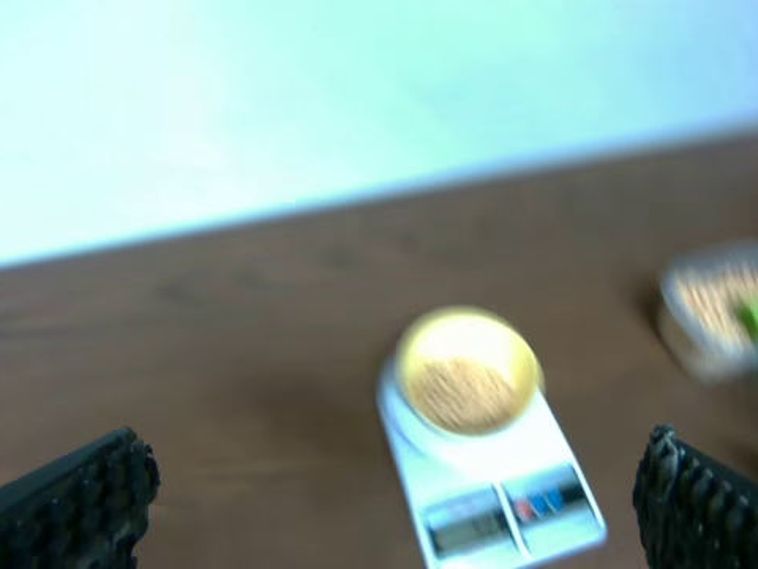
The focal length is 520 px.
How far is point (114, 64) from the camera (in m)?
0.494
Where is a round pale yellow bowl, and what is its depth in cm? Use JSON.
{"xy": [457, 332], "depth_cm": 48.2}
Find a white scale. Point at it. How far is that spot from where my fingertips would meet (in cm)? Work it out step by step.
Where the fingertips would meet: at (395, 466), depth ≈ 9.5 cm
White scale: at (496, 489), depth ≈ 43.7 cm
Forward = object depth − fingertip depth = 43.7 − 9.5 = 34.2 cm
Right of the fingertips ≈ 8.3 cm
Down from the fingertips ≈ 14.1 cm
Straight-line distance = √(forward² + right² + down²) = √(34.2² + 8.3² + 14.1²) = 37.9 cm
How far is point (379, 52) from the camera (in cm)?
57.0
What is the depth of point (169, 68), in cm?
51.3
